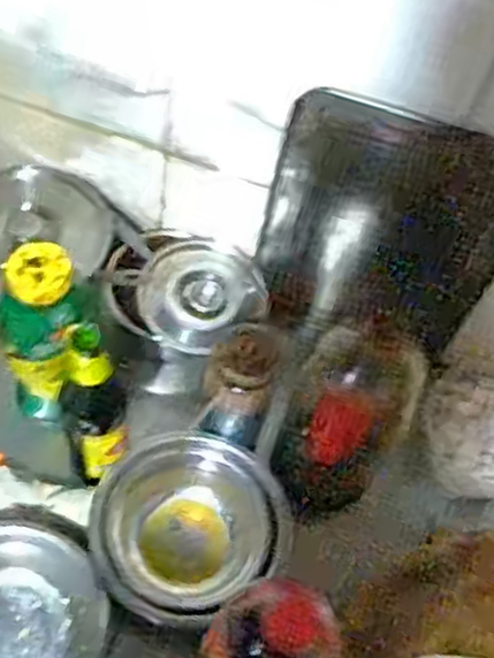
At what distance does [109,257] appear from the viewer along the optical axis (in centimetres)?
88.5

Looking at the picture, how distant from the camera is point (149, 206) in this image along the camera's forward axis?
0.888 meters

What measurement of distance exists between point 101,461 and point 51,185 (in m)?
0.291

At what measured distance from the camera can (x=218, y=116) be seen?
2.495 feet

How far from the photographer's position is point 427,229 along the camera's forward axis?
0.821 meters

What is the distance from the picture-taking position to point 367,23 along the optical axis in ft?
2.174

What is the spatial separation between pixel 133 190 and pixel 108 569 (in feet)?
1.285

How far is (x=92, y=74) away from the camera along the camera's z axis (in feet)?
2.546

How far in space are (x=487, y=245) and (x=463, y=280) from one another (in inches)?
1.89

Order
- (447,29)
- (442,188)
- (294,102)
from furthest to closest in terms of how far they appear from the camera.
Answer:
1. (442,188)
2. (294,102)
3. (447,29)

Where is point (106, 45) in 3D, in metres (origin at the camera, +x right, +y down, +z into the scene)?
(-0.128, -0.255, 0.756)

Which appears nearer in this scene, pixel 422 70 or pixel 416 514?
pixel 422 70

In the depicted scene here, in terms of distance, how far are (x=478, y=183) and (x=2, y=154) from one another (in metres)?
0.488

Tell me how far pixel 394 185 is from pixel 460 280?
11.1 centimetres

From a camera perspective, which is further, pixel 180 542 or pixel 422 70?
pixel 180 542

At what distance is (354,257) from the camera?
924mm

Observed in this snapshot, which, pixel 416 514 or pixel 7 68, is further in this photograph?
pixel 416 514

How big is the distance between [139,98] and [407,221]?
0.283m

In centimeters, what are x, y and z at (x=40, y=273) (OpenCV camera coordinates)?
(-17.2, -4.6, 67.8)

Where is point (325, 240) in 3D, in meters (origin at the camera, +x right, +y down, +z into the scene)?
(0.084, -0.096, 0.934)

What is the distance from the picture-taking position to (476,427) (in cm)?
86.4

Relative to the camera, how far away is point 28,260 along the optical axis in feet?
2.266

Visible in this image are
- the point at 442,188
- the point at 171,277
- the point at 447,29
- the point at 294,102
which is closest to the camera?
the point at 447,29
